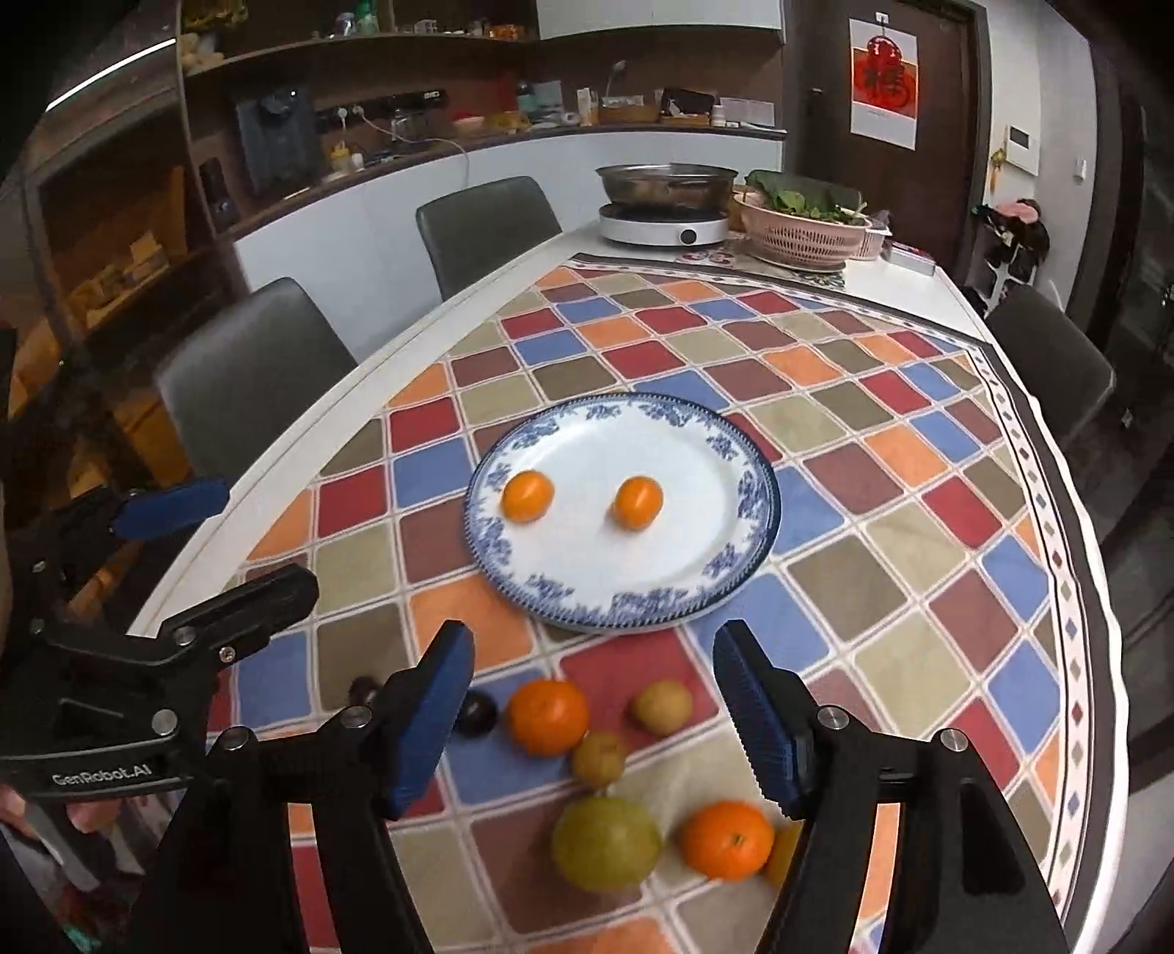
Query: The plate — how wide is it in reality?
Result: It measures about 21 centimeters.
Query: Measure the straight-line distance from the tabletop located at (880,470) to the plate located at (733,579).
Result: They're about 18 centimeters apart.
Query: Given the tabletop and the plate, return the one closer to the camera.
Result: It's the plate.
